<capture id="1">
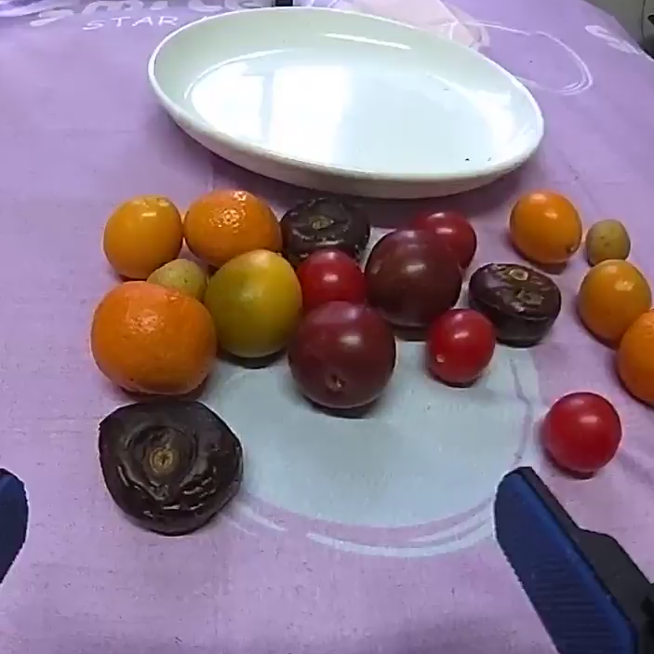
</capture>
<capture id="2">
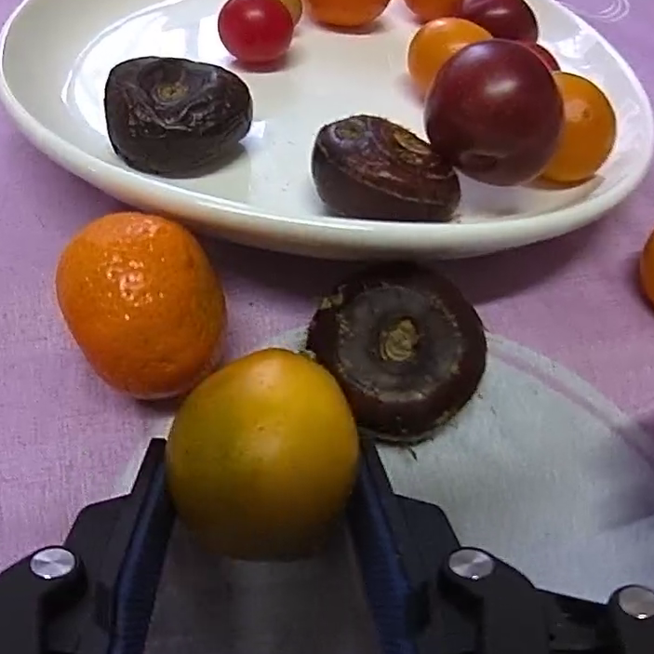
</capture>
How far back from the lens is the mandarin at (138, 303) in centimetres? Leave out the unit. 11.3
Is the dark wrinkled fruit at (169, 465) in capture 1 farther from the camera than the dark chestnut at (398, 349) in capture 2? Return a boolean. True
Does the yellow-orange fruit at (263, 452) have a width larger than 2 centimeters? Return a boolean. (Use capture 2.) True
